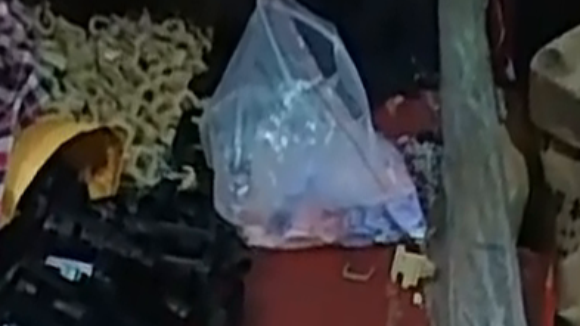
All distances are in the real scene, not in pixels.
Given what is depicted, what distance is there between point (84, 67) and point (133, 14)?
0.09 meters

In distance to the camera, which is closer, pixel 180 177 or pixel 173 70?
pixel 180 177

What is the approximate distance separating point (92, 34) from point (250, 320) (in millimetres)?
386

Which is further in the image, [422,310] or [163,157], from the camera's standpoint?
[163,157]

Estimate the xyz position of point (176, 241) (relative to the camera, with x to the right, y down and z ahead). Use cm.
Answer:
(-6.5, 4.5, 64.9)

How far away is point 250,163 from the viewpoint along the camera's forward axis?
68.9 centimetres

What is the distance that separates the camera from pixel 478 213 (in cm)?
70.1

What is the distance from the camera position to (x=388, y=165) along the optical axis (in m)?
0.70

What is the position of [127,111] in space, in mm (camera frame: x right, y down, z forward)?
(-120, -38, 844)

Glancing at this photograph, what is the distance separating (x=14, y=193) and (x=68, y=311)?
8.5 centimetres

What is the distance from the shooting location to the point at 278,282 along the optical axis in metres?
0.67

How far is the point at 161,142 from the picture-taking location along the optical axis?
0.81 m

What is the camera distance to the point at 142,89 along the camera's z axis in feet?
2.87

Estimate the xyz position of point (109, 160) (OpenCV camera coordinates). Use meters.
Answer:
(-0.110, -0.002, 0.698)

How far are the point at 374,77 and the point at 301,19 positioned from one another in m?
0.31

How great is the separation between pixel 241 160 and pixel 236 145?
1.1 cm

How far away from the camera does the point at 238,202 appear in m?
0.69

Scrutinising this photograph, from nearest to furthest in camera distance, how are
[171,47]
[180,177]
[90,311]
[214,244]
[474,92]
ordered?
[90,311], [214,244], [180,177], [474,92], [171,47]

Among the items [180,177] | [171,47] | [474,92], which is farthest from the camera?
[171,47]

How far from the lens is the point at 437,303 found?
0.63 meters

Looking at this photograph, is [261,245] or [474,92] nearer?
[261,245]

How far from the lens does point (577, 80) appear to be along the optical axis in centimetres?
133.9

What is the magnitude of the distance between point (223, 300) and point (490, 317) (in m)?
0.15
